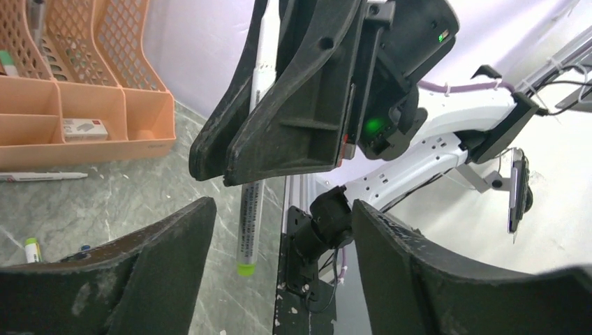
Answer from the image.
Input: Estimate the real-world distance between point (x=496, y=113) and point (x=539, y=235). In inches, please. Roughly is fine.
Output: The distance is about 47 in.
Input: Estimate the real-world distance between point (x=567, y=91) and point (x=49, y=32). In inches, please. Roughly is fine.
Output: The distance is about 40 in.
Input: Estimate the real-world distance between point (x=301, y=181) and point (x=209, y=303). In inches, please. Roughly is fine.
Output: The distance is about 16 in.
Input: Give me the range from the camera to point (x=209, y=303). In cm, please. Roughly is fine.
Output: 40 cm from the camera.
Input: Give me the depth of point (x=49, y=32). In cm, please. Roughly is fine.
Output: Maybe 53 cm.
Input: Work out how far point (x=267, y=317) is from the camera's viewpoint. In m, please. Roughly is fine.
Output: 0.44 m.
